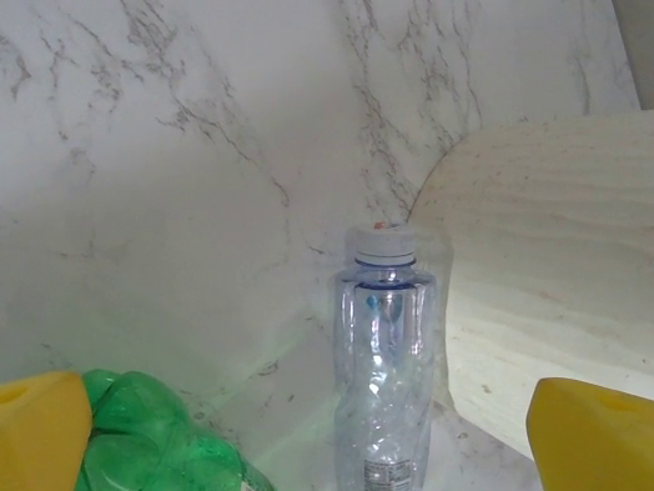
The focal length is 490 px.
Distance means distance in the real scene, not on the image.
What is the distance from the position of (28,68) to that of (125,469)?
0.150m

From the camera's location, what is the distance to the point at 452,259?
0.285 m

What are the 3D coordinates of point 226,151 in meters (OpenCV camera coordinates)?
(-0.048, -0.044, 0.230)

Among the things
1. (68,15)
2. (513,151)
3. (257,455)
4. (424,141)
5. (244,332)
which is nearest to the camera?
(68,15)

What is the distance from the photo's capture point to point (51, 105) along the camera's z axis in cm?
18.0

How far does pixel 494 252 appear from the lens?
264mm

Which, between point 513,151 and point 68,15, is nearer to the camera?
point 68,15

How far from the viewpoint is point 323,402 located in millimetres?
301

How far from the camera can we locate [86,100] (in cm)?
18.7

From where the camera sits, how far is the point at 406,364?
265 mm

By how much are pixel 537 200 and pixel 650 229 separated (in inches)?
2.23

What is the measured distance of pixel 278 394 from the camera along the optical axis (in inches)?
10.89

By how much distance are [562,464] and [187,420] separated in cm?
14.8

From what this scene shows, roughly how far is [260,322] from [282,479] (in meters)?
0.103

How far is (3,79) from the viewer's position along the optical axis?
0.168 m

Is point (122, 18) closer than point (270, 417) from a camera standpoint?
Yes

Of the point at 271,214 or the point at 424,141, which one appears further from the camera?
the point at 424,141

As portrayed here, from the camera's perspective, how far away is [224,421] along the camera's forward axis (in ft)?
0.840

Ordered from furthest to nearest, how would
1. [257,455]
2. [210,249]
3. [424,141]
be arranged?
1. [424,141]
2. [257,455]
3. [210,249]

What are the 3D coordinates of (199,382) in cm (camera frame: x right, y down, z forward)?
(-6.4, 6.9, 24.2)

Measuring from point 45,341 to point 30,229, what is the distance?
0.046 meters

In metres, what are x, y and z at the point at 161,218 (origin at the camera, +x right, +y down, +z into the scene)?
(-0.074, -0.012, 0.215)

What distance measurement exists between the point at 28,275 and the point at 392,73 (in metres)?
0.220
